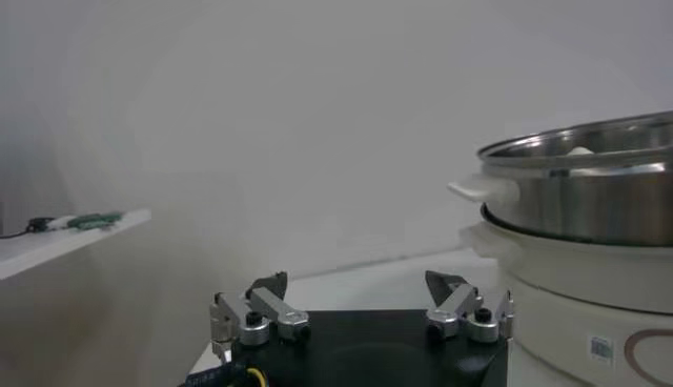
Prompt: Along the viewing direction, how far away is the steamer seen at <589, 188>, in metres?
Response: 0.264 m

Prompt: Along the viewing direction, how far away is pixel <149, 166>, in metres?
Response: 0.698 m

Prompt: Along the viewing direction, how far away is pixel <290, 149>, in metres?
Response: 0.684 m

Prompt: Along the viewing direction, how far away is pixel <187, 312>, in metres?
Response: 0.757 m

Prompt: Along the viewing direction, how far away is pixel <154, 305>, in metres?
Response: 0.756 m

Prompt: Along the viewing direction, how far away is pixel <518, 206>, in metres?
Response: 0.325 m

